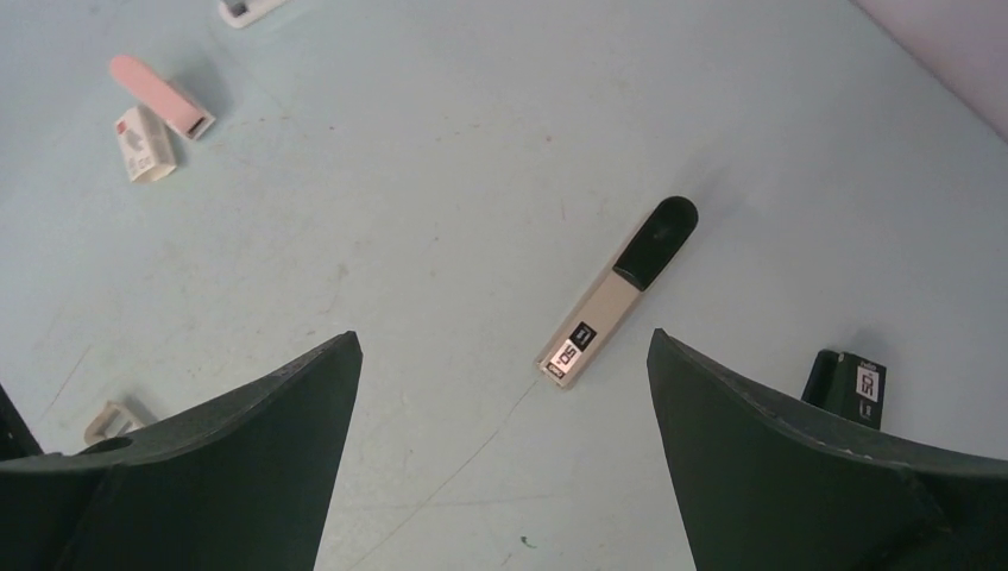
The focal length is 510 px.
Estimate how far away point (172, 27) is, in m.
0.432
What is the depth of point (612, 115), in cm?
39.4
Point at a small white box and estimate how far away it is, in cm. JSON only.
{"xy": [142, 131], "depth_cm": 39.9}
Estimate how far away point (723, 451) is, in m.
0.098
